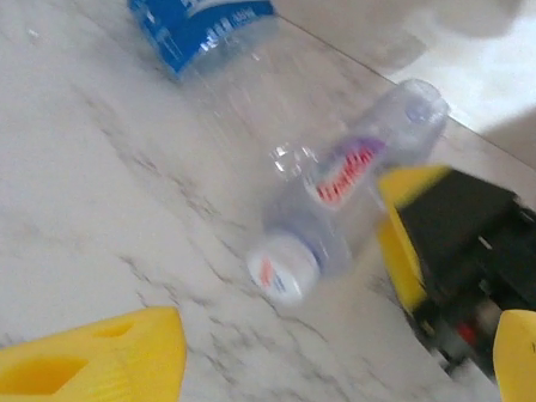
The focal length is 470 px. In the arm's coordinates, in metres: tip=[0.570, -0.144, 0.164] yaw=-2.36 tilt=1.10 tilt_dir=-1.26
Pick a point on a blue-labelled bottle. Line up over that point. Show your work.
Blue-labelled bottle: at (198, 2)
Where the gripper would land: (115, 357)
Error right in the image ≈ -0.009 m (as if seen from straight overhead; perspective puts the point's pixel right of the landing spot)
Error up in the image ≈ 0.148 m
Image right, in the arm's axes = (cos(yaw), sin(yaw)) = (cos(-2.36), sin(-2.36)) = (-0.710, -0.704)
Image up, in the arm's axes = (-sin(yaw), cos(yaw)) = (0.704, -0.710)
Move = error right * image right + error up * image up = -0.009 * (-0.710, -0.704) + 0.148 * (0.704, -0.710) = (0.111, -0.099) m
New position = tip + move = (0.570, -0.144) + (0.111, -0.099) = (0.681, -0.243) m
Distance to move = sqrt(0.111^2 + (-0.099)^2) = 0.149 m
Lined up already (within 0.02 m)? 0.149 >= 0.02, so no
